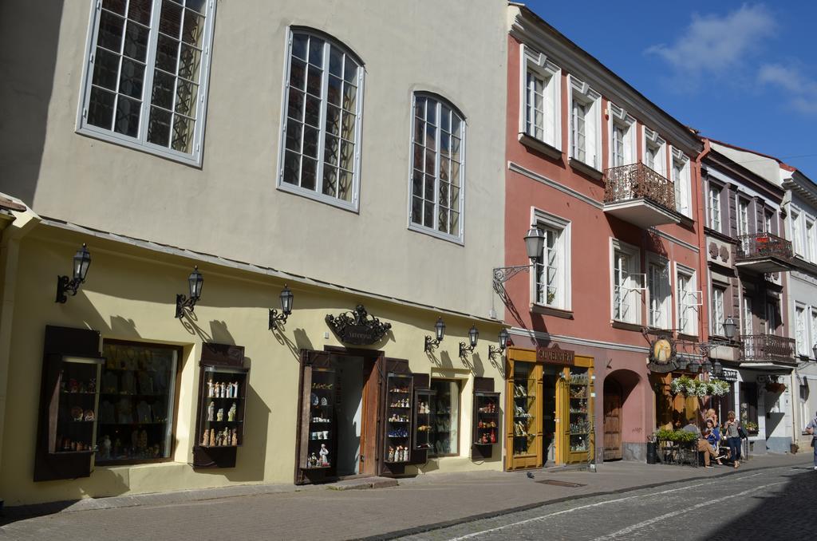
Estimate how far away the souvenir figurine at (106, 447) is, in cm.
957.8
